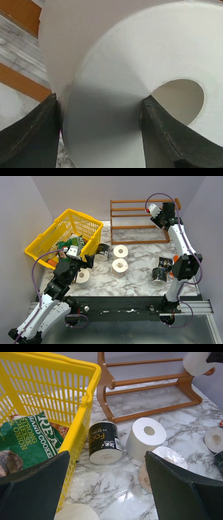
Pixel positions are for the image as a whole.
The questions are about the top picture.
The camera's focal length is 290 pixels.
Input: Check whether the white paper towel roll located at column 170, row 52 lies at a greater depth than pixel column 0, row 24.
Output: no
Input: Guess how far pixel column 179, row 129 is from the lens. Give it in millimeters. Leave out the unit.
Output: 96
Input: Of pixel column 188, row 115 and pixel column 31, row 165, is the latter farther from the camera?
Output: no
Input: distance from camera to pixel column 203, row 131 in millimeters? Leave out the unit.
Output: 161
